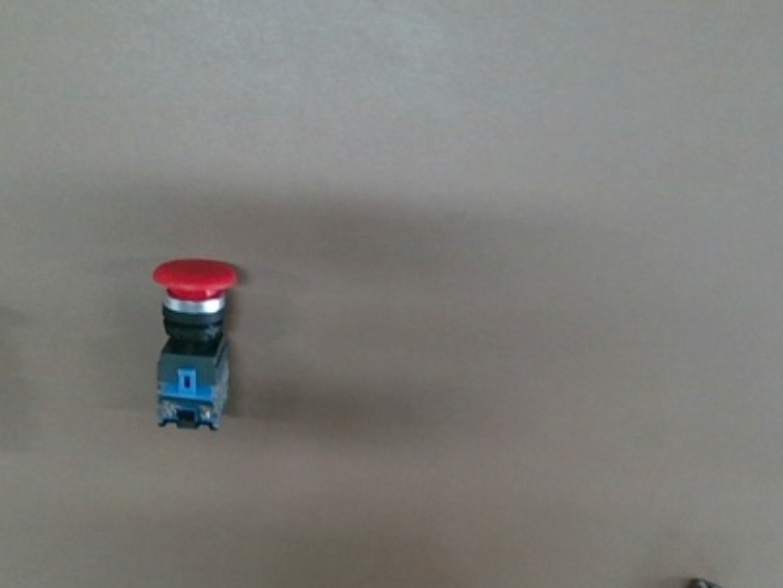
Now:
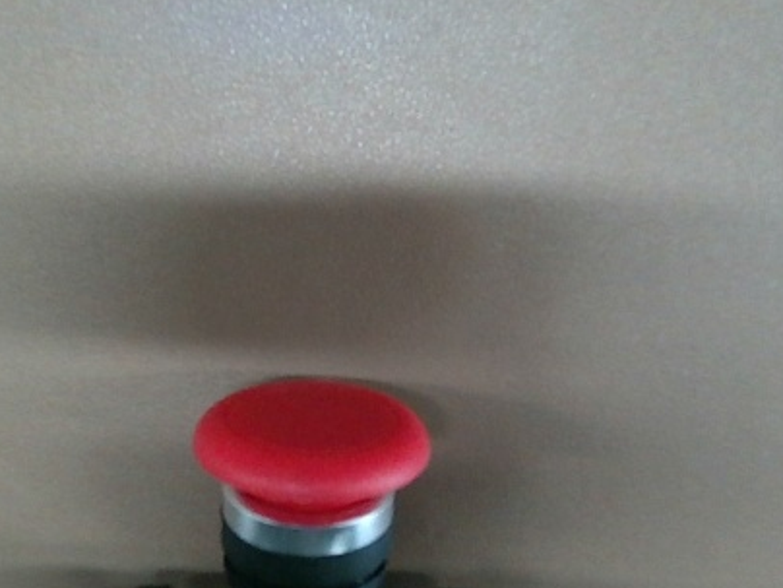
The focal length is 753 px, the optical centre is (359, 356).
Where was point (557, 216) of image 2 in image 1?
[289, 195]
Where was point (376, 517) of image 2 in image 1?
[218, 302]
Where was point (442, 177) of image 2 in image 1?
[245, 180]
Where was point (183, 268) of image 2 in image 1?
[147, 214]
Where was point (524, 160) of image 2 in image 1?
[275, 174]
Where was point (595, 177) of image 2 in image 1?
[303, 181]
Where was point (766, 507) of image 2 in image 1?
[381, 312]
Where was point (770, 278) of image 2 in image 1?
[372, 220]
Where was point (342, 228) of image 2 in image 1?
[208, 199]
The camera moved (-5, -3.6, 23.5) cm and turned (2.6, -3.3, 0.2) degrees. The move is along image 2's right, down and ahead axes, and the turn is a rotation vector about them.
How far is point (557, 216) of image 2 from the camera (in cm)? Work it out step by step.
Match in image 1: (289, 195)
Lens distortion: small
Without the rotation = (289, 195) rotated by (-2.6, 3.3, -0.2) degrees = (332, 231)
Shift in x = 332 − 557 = -225 px
Pixels from centre = 332 − 359 = -27 px
Depth = (focal length × move right − pixels from centre × move ahead) ÷ shift = (753 × (-5) − (-27) × 23.5) ÷ (-225) = (-3765 − (-634.5)) ÷ (-225) = -3130.5 ÷ (-225) = 13.9 cm
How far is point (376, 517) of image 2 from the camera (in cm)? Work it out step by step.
Match in image 1: (218, 302)
Lens distortion: small
Without the rotation = (218, 302) rotated by (-2.6, 3.3, -0.2) degrees = (263, 337)
Shift in y = 337 − 517 = -180 px
Pixels from centre = 337 − 356 = -19 px
Depth = (focal length × move down − pixels from centre × move ahead) ÷ shift = (753 × (-3.6) − (-19) × 23.5) ÷ (-180) = (-2710.8 − (-446.5)) ÷ (-180) = -2264.3 ÷ (-180) = 12.6 cm
